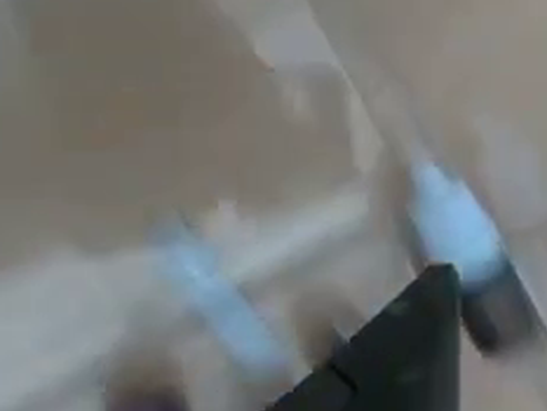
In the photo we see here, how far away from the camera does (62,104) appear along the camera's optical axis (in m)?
0.16

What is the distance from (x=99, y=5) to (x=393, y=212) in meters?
0.07

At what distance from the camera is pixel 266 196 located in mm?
169

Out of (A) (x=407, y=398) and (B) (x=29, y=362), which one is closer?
(A) (x=407, y=398)

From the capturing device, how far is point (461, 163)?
0.577 ft

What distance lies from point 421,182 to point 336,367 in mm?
101

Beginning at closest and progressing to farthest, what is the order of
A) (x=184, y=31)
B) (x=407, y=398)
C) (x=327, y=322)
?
(x=407, y=398) → (x=184, y=31) → (x=327, y=322)

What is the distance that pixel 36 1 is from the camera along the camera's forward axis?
153 mm

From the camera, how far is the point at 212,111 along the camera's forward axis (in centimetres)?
16.3

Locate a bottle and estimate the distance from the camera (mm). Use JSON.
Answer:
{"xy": [456, 245], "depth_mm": 162}

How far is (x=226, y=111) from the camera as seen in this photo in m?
0.16

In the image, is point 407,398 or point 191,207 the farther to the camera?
point 191,207

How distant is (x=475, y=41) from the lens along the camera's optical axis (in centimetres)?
17.0

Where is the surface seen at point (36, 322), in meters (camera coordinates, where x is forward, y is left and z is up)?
(0.167, 0.046, -0.023)

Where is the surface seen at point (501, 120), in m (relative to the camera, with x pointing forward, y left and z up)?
(0.175, -0.054, 0.020)

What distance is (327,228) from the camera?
0.17 meters

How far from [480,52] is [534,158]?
3.0 centimetres

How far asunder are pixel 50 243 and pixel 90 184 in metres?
0.01
